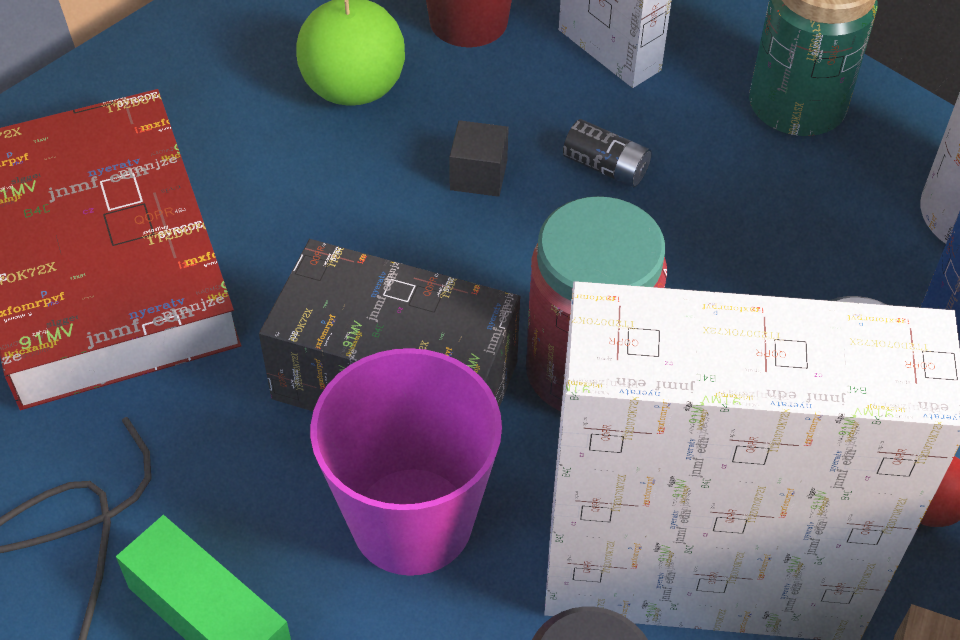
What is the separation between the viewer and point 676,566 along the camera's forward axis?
2.257 ft

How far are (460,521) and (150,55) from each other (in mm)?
445

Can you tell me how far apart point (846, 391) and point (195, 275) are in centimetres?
39.9

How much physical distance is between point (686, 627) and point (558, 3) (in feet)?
1.556

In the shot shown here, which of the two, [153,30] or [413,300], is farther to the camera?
[153,30]

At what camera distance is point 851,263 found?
88.3cm

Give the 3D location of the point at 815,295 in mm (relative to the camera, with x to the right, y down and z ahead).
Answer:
(200, -15, 869)

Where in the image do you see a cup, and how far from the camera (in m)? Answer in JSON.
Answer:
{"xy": [407, 454], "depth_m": 0.781}

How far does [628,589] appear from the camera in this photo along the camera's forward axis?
0.711 m

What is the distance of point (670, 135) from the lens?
37.26 inches

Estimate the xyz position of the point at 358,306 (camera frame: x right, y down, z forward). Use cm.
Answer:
(-6.5, -0.7, 78.1)

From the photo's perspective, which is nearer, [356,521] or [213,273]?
[356,521]

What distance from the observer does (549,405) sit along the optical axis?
0.821 m

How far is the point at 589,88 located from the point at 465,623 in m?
0.393

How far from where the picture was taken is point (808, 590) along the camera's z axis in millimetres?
695

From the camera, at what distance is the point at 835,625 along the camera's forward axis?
72.2cm

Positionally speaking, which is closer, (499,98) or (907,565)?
(907,565)

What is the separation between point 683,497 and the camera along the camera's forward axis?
0.637 meters
